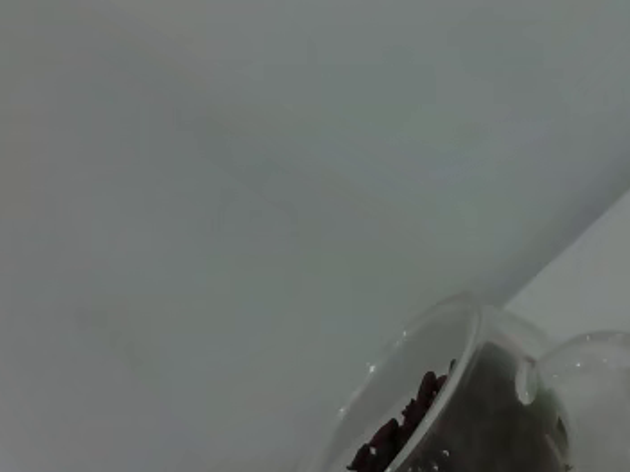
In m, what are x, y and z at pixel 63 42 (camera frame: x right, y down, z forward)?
(-0.116, -0.089, 0.514)

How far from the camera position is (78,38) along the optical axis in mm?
511

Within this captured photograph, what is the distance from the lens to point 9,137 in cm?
54.1

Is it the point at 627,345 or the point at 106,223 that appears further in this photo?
the point at 106,223

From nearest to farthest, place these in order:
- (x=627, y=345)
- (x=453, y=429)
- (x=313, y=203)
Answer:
(x=453, y=429) < (x=627, y=345) < (x=313, y=203)

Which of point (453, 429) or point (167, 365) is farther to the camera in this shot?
point (167, 365)

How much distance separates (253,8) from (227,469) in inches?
10.59

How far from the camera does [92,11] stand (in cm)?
50.4

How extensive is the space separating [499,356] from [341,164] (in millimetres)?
243

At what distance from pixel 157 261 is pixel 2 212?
82mm

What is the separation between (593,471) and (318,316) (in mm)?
249

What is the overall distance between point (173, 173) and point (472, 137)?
0.480ft

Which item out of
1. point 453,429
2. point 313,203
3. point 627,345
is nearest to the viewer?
point 453,429

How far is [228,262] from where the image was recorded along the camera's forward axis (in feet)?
1.821

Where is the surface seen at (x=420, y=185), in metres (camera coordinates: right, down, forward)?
(0.050, -0.024, 0.519)

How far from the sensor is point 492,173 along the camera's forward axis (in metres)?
0.510

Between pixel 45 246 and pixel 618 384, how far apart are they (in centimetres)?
31.7

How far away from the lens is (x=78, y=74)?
0.520m

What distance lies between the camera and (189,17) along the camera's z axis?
498mm

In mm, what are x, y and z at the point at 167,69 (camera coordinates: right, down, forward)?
(-68, -77, 511)

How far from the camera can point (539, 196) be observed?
0.512 meters

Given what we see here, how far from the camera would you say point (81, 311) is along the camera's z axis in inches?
22.94
